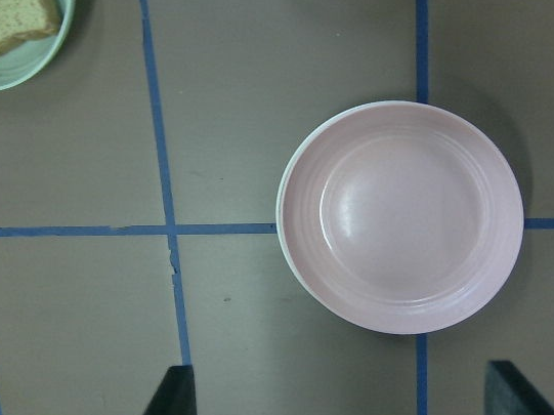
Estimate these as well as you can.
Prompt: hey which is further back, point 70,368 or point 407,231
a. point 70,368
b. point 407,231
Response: a.

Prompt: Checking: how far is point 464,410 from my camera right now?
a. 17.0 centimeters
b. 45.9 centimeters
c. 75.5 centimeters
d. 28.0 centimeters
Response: b.

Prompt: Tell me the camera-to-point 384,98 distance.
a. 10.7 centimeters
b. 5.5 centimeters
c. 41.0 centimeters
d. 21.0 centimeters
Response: c.

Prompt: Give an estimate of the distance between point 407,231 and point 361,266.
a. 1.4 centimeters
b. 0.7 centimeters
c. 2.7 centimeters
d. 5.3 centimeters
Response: d.

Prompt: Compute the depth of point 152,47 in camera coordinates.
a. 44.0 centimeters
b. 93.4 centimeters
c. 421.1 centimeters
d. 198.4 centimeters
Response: a.

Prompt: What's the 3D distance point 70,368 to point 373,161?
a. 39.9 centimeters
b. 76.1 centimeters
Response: a.

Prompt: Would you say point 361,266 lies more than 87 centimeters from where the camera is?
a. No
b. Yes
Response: a.

